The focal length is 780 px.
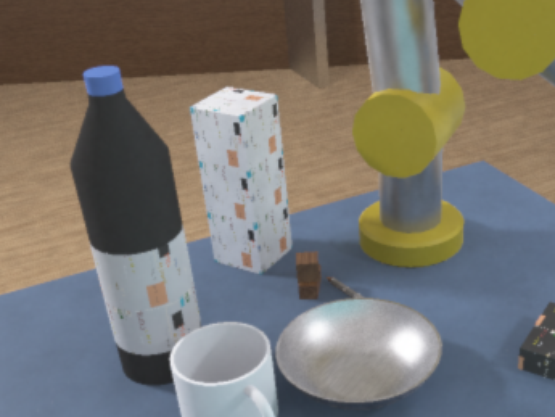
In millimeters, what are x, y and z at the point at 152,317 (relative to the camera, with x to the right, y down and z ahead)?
(-119, 105, 749)

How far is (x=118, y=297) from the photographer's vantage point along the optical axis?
743 millimetres

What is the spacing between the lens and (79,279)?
3.225 ft

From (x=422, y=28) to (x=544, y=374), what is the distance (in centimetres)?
38.1

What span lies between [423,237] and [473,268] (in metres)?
0.071

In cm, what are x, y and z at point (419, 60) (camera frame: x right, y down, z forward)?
(15.4, -16.0, 84.3)

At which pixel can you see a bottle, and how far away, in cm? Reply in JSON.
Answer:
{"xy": [134, 229], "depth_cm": 70.4}

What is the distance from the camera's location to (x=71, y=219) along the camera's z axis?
112.07 inches

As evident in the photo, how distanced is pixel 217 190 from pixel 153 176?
23.6cm

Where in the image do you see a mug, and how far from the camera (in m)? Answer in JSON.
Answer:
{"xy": [226, 403], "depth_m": 0.674}

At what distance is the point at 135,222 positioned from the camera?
702 mm

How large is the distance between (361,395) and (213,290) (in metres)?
0.263

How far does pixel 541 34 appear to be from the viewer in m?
0.705

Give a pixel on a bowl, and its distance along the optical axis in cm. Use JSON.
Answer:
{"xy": [359, 353], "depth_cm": 79.3}

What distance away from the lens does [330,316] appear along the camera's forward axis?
2.664ft

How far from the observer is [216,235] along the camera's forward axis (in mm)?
965

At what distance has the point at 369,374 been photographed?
76.3cm
